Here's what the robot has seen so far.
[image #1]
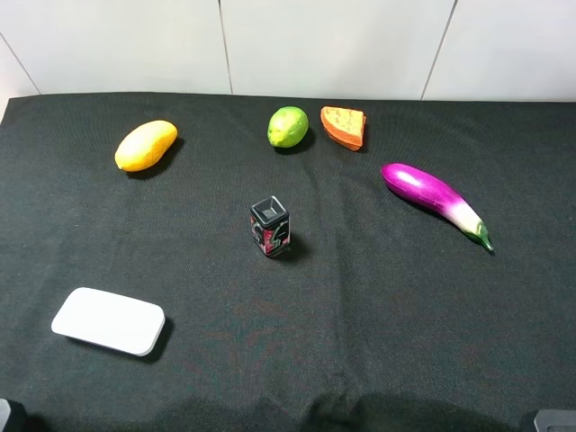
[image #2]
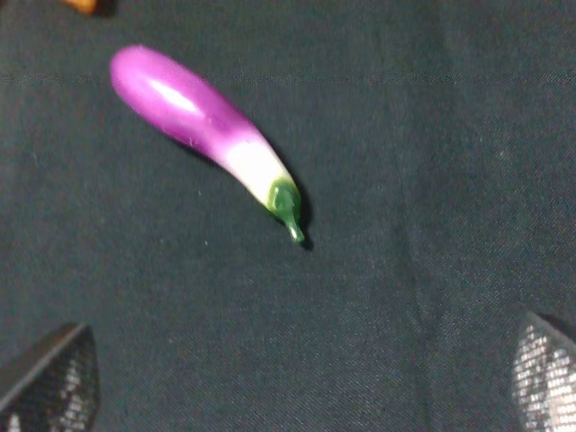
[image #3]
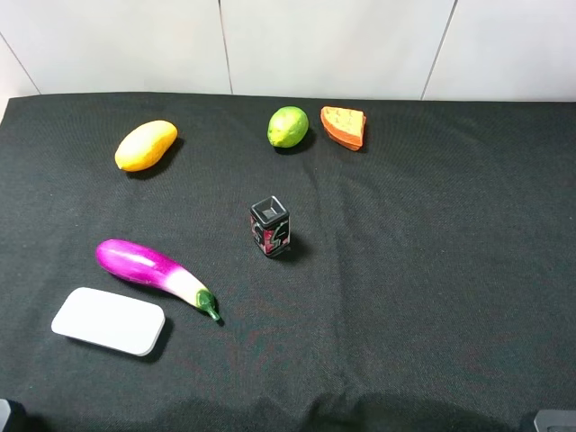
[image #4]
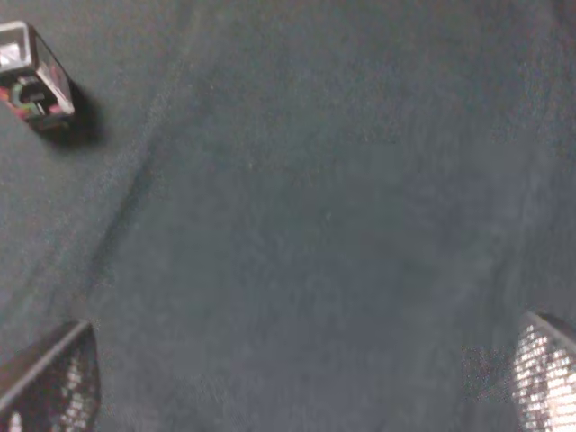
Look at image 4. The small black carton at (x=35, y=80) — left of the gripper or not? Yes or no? yes
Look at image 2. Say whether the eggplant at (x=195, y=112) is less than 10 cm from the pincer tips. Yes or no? no
